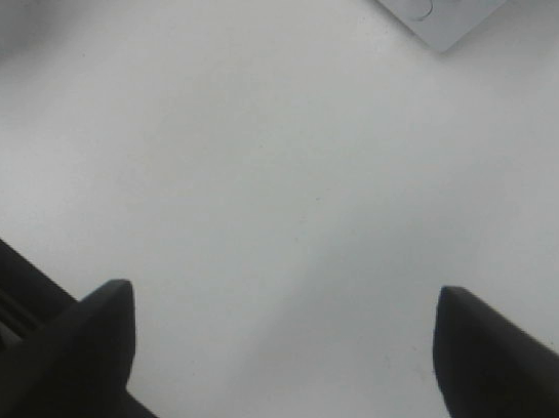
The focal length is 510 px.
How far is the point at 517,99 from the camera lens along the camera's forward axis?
1.393 feet

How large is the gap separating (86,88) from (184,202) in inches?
4.22

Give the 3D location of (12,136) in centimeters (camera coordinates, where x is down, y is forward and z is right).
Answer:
(-5.0, 36.1, -18.4)

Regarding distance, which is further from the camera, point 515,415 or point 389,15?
point 389,15

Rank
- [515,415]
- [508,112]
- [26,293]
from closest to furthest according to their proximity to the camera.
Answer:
[515,415] < [26,293] < [508,112]

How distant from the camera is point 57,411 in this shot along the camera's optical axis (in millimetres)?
81

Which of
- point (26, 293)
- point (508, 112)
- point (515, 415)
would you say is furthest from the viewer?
point (508, 112)

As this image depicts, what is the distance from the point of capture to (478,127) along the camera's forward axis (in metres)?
0.416

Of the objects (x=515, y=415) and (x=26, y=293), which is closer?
(x=515, y=415)

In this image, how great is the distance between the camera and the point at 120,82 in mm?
373

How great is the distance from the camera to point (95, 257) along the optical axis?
36.3cm

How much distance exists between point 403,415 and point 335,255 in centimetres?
12.5

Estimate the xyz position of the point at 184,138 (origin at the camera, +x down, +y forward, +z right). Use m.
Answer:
(-0.051, 0.375, -0.070)

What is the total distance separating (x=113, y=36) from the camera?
14.80 inches

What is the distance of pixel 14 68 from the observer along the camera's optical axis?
365 mm

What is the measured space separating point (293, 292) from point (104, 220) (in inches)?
5.67

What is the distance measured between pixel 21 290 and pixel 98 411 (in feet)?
0.948

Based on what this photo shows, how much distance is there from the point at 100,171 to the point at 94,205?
0.079 ft

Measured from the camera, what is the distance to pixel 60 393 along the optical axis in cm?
8.2

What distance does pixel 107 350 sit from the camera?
102 millimetres

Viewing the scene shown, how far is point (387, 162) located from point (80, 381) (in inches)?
13.30

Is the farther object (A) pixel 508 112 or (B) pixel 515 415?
(A) pixel 508 112

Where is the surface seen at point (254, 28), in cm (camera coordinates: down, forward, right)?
(-13.9, 39.1, -1.9)
